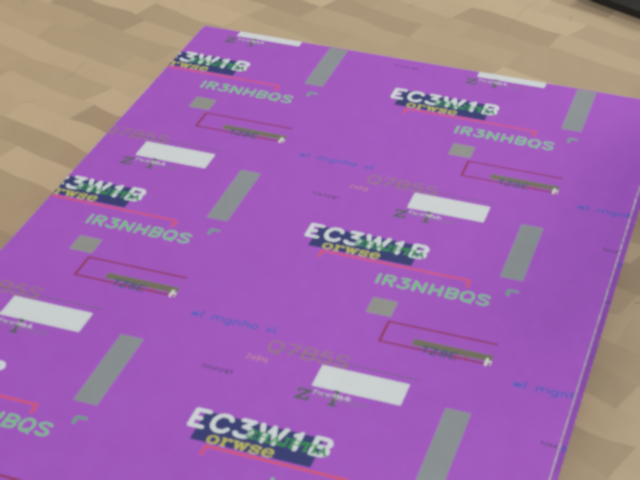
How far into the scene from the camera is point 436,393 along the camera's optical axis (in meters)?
0.35

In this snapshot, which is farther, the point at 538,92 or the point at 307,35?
the point at 307,35

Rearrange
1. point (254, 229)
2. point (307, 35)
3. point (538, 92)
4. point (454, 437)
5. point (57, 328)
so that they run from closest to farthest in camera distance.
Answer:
point (454, 437) < point (57, 328) < point (254, 229) < point (538, 92) < point (307, 35)

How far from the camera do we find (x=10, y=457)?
32.6cm

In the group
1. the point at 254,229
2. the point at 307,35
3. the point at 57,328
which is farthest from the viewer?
the point at 307,35

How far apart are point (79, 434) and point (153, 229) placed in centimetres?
8.1

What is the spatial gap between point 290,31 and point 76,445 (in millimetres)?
239

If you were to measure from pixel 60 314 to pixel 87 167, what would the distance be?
2.66 inches

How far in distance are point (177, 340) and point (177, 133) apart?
3.80 inches

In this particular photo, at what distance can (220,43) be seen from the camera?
48.8 centimetres

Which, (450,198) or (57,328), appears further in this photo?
(450,198)

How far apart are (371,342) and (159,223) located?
7.3cm

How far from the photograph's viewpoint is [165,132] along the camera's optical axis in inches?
17.36

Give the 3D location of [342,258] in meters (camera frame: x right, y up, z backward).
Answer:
(0.006, -0.005, -0.390)

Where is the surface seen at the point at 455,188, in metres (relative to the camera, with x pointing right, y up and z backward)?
(0.037, 0.014, -0.419)

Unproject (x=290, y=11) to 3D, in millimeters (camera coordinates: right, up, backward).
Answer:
(-10, 81, -547)

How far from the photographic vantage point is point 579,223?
0.41 metres

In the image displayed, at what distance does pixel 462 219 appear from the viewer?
40.6 centimetres

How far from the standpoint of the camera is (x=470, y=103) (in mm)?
458

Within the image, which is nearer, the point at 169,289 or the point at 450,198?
the point at 169,289

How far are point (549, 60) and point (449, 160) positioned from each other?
10.5 centimetres

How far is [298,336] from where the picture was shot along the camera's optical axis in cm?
36.3

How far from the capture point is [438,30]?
537 millimetres
